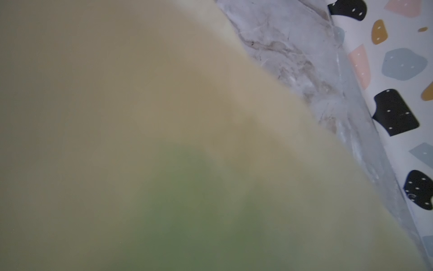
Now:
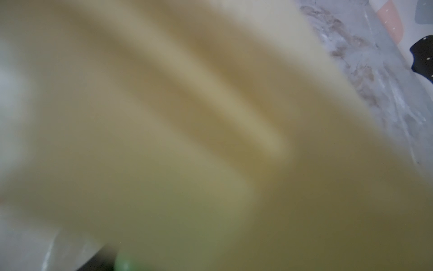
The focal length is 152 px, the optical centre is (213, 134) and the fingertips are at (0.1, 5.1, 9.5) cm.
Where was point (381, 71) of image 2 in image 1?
[344, 123]
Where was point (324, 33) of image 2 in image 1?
[292, 76]
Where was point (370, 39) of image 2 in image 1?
[338, 86]
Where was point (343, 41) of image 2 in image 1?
[311, 87]
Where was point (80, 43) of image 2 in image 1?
out of view
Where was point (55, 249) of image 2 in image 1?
out of view
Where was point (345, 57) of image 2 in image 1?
[311, 106]
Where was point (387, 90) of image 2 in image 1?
[347, 145]
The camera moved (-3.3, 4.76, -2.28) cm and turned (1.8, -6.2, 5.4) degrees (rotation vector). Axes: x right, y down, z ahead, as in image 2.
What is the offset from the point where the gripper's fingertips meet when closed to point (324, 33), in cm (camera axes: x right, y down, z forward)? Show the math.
Same point in image 1: (292, 76)
Lens distortion: small, but non-square pixels can throw off triangulation
Depth ≈ 17.3 cm
Right of the camera ≈ 12.7 cm
Down from the camera ≈ -10.8 cm
From the fingertips = (right, down, depth) - fingertips = (12.7, -10.8, 17.3) - (0.1, 5.1, 9.5) = (12.6, -15.9, 7.8) cm
Between the fingers? no
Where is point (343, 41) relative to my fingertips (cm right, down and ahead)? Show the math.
Same point in image 1: (311, 87)
Lens distortion: small, but non-square pixels can throw off triangulation
Depth ≈ 17.6 cm
Right of the camera ≈ 15.1 cm
Down from the camera ≈ -10.1 cm
From the fingertips = (right, down, depth) - fingertips = (15.1, -10.1, 17.6) - (0.1, 5.1, 9.5) = (15.0, -15.2, 8.1) cm
Between the fingers? no
